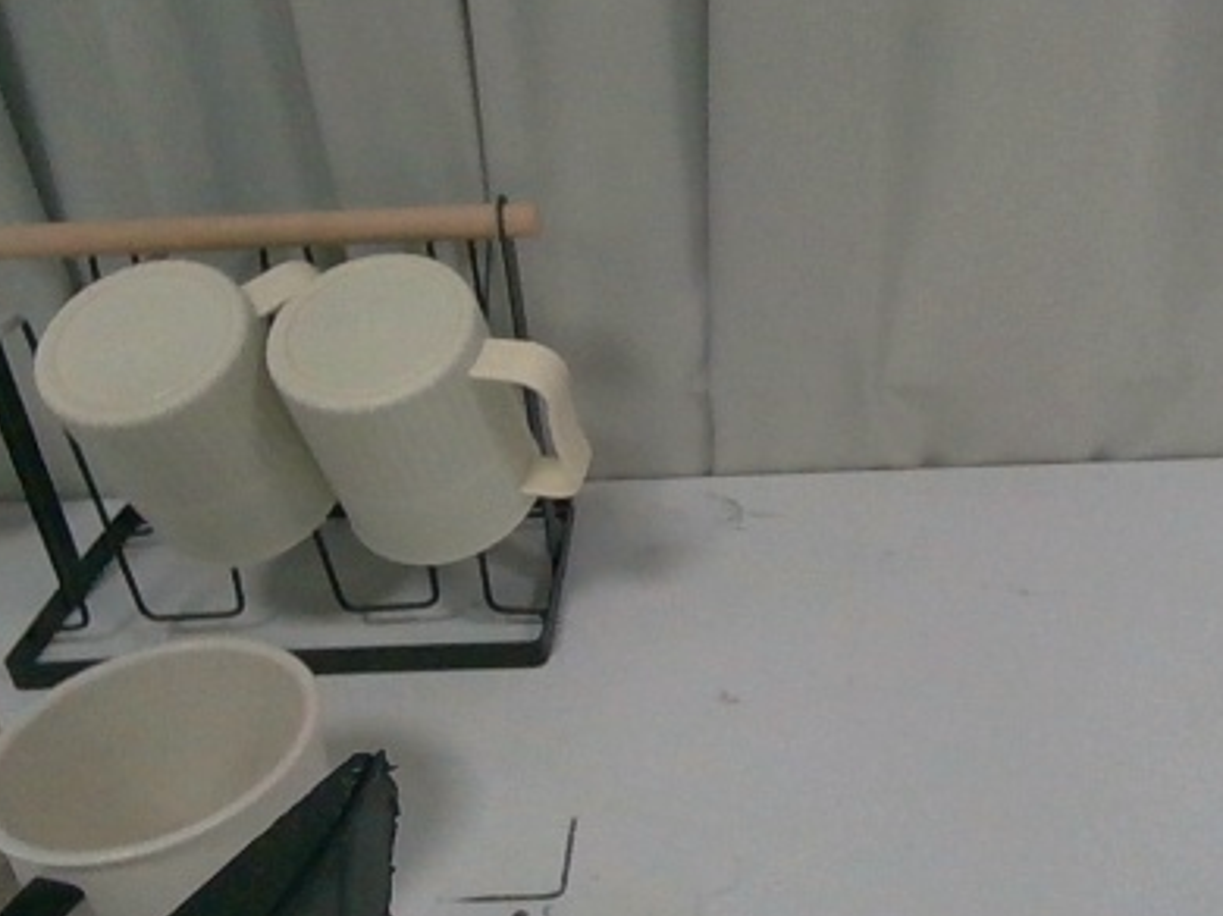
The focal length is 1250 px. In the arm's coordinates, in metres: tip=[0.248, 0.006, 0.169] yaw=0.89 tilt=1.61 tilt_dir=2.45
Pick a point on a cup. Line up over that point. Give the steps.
Cup: at (142, 795)
Where the gripper would land: below the picture
Gap right in the picture ~ -0.213 m
Gap up in the picture ~ 0.231 m
Picture right, in the arm's axes = (cos(yaw), sin(yaw)) = (cos(0.89), sin(0.89)) = (0.629, 0.777)
Picture up, in the arm's axes = (-sin(yaw), cos(yaw)) = (-0.777, 0.629)
Move = gap right * picture right + gap up * picture up = -0.213 * (0.629, 0.777) + 0.231 * (-0.777, 0.629) = (-0.313, -0.020) m
New position = tip + move = (0.248, 0.006) + (-0.313, -0.020) = (-0.065, -0.014) m
Distance to move = sqrt((-0.313)**2 + (-0.020)**2) = 0.314 m
Already lined up (within 0.02 m)? 0.314 >= 0.02, so no
